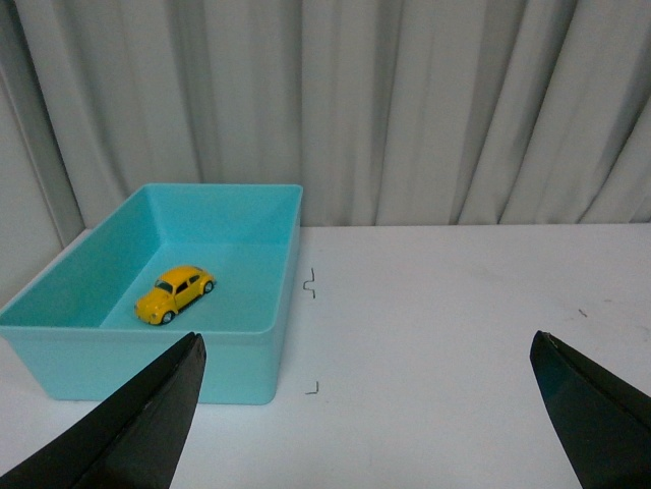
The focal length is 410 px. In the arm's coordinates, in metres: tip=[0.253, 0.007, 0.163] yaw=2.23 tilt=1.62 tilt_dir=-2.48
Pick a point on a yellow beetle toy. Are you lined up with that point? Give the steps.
Yellow beetle toy: pixel (174, 291)
Where the gripper would land, going straight down: below the image
Error right in the image ≈ -0.180 m
Error up in the image ≈ 0.315 m
Image right, in the arm's axes = (cos(yaw), sin(yaw)) = (cos(2.23), sin(2.23)) = (-0.612, 0.790)
Image up, in the arm's axes = (-sin(yaw), cos(yaw)) = (-0.790, -0.612)
Move = error right × image right + error up × image up = -0.180 × (-0.612, 0.790) + 0.315 × (-0.790, -0.612) = (-0.139, -0.335) m
New position = tip + move = (0.253, 0.007) + (-0.139, -0.335) = (0.114, -0.328) m
Length of the move = √((-0.139)² + (-0.335)²) = 0.363 m
Lined up (within 0.02 m)? 0.363 ≥ 0.02, so no
